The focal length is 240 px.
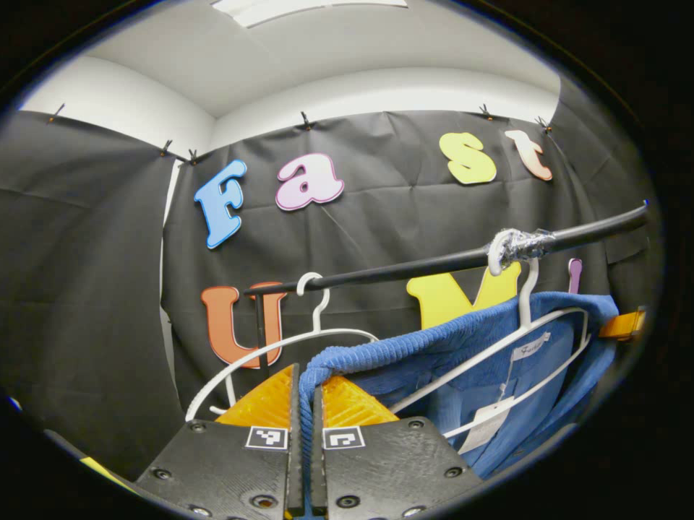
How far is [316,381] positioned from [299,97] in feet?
6.015

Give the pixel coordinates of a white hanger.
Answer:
[525, 312]

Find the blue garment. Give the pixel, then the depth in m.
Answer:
[425,347], 0.143 m

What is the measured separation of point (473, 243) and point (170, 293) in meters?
0.957

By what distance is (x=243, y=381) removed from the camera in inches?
22.15

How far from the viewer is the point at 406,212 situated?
0.606 meters

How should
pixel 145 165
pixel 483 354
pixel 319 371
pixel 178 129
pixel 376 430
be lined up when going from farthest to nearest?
pixel 178 129 > pixel 145 165 > pixel 483 354 > pixel 319 371 > pixel 376 430

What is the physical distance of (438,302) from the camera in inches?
20.39

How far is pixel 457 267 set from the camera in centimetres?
18.0

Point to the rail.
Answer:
[396, 273]

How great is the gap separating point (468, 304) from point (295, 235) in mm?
504

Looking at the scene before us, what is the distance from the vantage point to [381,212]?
0.613 m

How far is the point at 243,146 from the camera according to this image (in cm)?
72.9

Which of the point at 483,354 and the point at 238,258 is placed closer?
the point at 483,354

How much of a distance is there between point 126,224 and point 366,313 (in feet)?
2.689

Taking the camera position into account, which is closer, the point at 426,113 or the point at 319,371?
the point at 319,371

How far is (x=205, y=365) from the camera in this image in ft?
1.896

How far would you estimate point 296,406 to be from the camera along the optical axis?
0.083 m

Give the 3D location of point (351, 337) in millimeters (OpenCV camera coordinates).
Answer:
(17, 217, 544)

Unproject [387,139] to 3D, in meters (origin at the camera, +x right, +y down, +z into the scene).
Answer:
(0.148, -0.446, 0.658)
